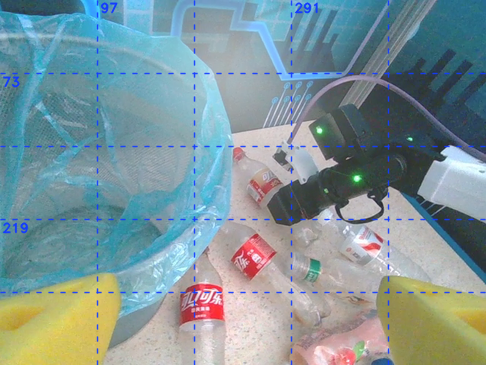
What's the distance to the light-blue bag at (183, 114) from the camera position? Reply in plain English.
0.32 m, roughly.

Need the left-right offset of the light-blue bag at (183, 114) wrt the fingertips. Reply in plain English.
0.07 m to the left.

